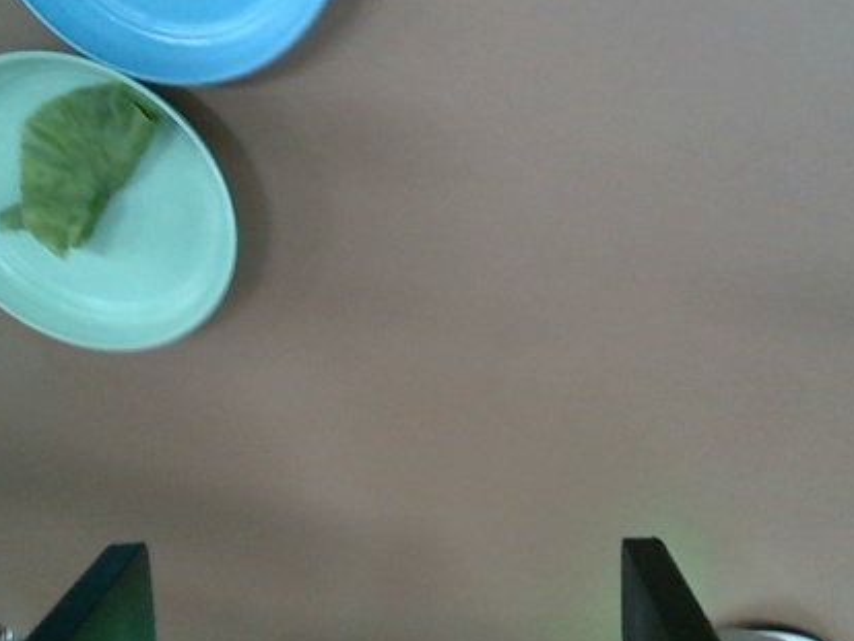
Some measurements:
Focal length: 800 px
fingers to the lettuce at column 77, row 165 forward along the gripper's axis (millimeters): 318
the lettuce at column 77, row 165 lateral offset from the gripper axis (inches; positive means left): 8
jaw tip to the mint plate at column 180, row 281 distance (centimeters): 38
